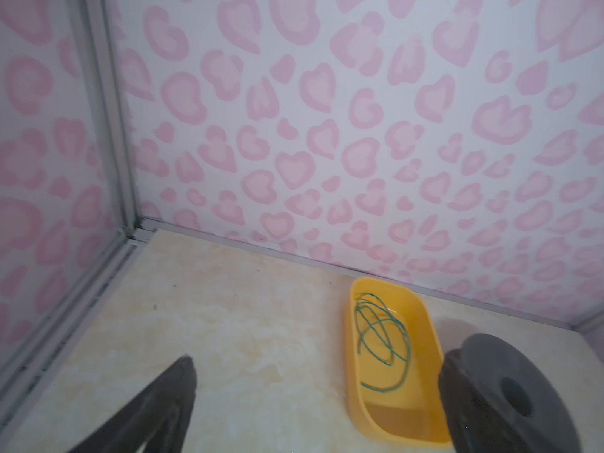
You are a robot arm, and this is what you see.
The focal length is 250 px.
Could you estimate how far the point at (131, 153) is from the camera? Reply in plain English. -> Estimated at 46.8 centimetres.
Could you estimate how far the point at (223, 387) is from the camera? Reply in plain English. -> Estimated at 36.3 centimetres.
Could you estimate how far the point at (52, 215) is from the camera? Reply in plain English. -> Estimated at 37.8 centimetres.
